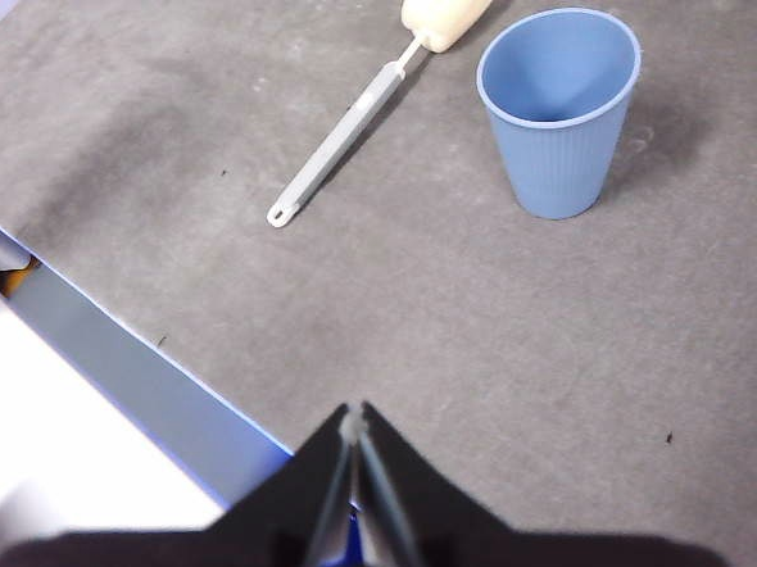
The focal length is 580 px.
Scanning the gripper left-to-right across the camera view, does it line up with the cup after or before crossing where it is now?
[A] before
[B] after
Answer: B
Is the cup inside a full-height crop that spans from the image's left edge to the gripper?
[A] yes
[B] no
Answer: B
